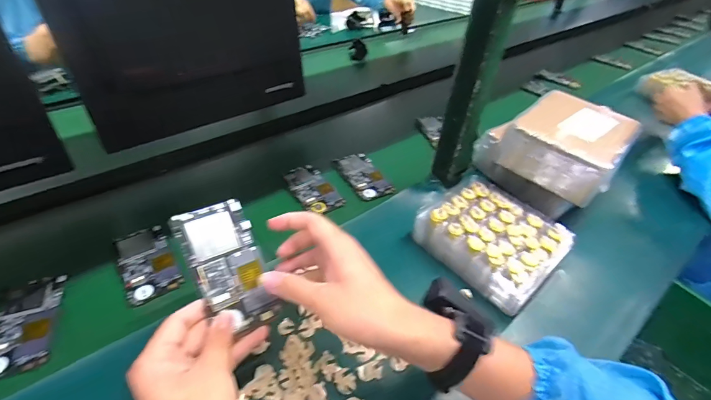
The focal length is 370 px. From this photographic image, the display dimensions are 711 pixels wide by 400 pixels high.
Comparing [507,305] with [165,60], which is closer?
[507,305]

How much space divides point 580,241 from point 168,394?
2.139 ft

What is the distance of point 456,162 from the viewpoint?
0.598m

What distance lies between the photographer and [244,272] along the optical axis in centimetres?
36.5

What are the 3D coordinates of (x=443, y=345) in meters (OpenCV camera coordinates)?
(0.072, 0.119, 0.305)

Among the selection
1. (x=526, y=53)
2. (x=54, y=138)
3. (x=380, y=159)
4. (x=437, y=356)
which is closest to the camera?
(x=437, y=356)

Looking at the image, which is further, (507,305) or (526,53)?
(526,53)

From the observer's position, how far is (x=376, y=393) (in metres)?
0.394

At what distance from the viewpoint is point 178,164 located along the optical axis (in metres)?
0.835

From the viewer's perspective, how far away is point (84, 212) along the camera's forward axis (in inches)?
29.42

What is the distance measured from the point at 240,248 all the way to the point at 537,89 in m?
0.990

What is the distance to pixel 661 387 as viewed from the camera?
0.303m

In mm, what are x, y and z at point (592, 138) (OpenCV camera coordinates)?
(325, -84, 512)

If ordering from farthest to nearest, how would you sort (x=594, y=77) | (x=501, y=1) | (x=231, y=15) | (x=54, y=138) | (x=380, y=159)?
(x=594, y=77) > (x=380, y=159) > (x=231, y=15) > (x=54, y=138) > (x=501, y=1)

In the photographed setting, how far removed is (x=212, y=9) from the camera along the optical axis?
585 mm

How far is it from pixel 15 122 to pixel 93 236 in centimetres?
33.4

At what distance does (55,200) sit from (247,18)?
500 millimetres

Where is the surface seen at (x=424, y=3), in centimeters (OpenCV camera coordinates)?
(29.9, -84.9, 161.0)

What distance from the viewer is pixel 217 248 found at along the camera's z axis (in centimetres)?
36.0

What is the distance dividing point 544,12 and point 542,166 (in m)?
1.522

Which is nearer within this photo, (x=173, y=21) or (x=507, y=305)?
(x=507, y=305)

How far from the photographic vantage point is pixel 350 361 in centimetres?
41.2

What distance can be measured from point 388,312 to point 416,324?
0.083 feet
